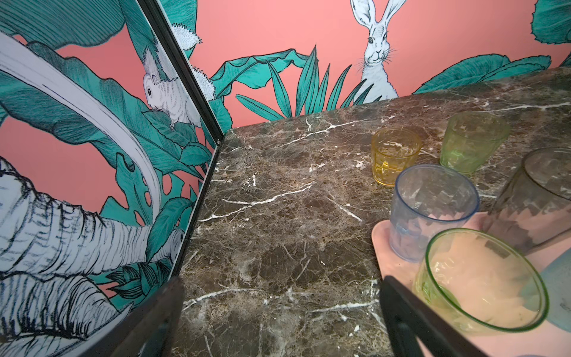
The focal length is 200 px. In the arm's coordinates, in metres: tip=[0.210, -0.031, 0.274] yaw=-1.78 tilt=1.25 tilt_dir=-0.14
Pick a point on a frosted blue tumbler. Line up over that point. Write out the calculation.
Frosted blue tumbler: at (435, 196)
Where the gripper would land: (317, 352)
Offset right in the image ≈ 0.188 m
Offset up in the image ≈ 0.138 m
Image right, in the arm's axes = (cos(yaw), sin(yaw)) = (cos(-1.78), sin(-1.78)) = (-0.208, -0.978)
Image up, in the arm's axes = (-sin(yaw), cos(yaw)) = (0.978, -0.208)
Move = offset right × image right + offset up × image up = 0.188 × (-0.208, -0.978) + 0.138 × (0.978, -0.208) = (0.096, -0.213) m
New position = tip + move = (0.210, -0.031) + (0.096, -0.213) = (0.306, -0.244) m
Distance to move = √(0.096² + (-0.213)²) = 0.234 m
Lined up to begin with (within 0.02 m)? 0.234 ≥ 0.02, so no
